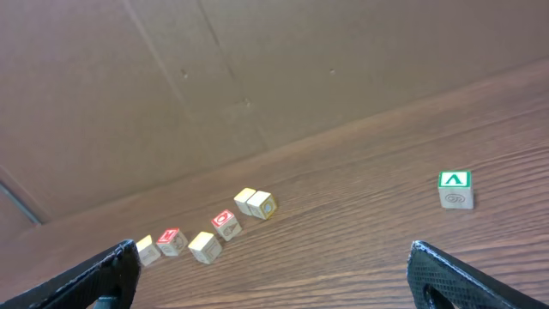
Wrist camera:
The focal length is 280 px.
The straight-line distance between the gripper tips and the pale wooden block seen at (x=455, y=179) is 11.2 inches.
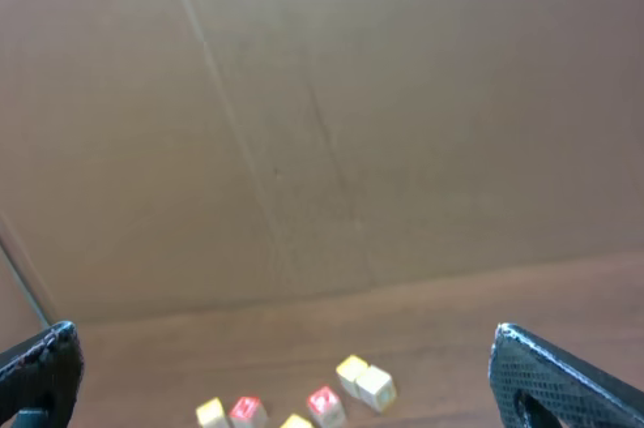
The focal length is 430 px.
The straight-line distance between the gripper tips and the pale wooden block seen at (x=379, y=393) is 17.0 inches.
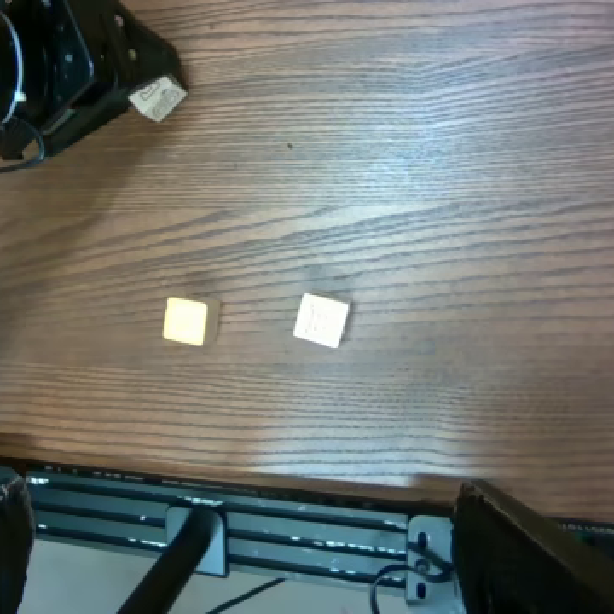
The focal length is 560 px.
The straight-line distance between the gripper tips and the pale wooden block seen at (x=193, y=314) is 11.5 inches.
